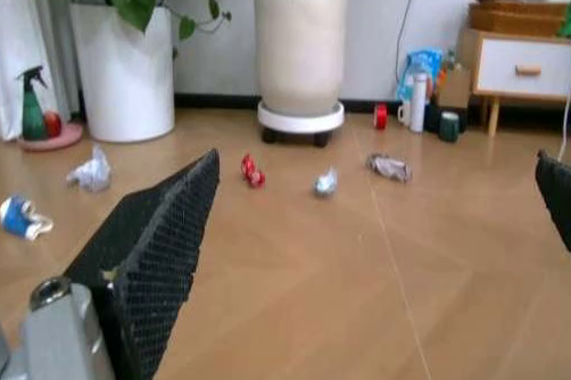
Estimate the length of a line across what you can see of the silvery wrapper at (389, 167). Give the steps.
True size ≈ 17.3 cm
Endpoints: (366, 160), (410, 175)
Size in pixels = √((410 − 366)² + (175 − 160)²) = 46 px
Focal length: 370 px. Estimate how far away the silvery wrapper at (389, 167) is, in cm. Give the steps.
Distance from the camera = focal length × true size ÷ size in pixels = 370 × 17.3 ÷ 46 = 139.2 cm
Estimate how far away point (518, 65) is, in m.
1.746
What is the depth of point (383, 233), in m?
1.053
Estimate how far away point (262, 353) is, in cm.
69.0
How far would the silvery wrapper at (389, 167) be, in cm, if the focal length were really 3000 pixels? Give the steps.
Distance from the camera = focal length × true size ÷ size in pixels = 3000 × 17.3 ÷ 46 = 1128.3 cm
